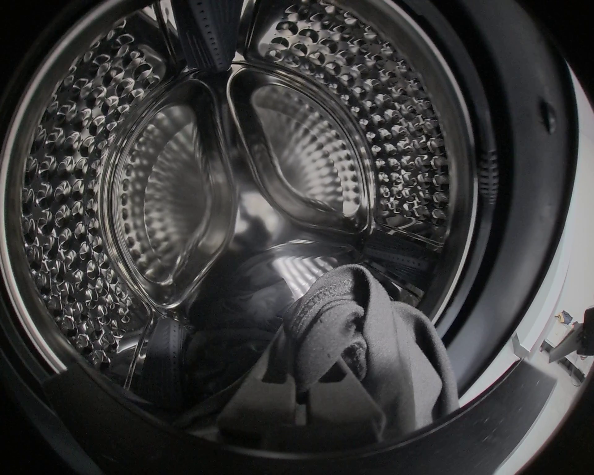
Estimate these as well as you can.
Give the depth of the drum at pixel <297, 143> relative to the camera.

~9.6 in

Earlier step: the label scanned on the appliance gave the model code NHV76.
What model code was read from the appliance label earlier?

The model code read from the label was NHV76.

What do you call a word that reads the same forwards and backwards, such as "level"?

A word that reads the same in both directions is called a palindrome.

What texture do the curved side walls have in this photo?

The curved side walls are covered in rows of small raised bumps and dimples.

How far off is pixel <337, 129> from whoever took this picture?

~10.5 in

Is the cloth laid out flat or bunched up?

The cloth is bunched up in loose folds.

Please report the distance between the lens and pixel <343, 237>.

~12.6 in

How far into the scene is pixel <172, 268>, counting from the camera?

~8.8 in

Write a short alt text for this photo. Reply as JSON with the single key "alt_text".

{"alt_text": "A view into a shiny metal laundry drum with grey fabric lying at the bottom near the gripper."}

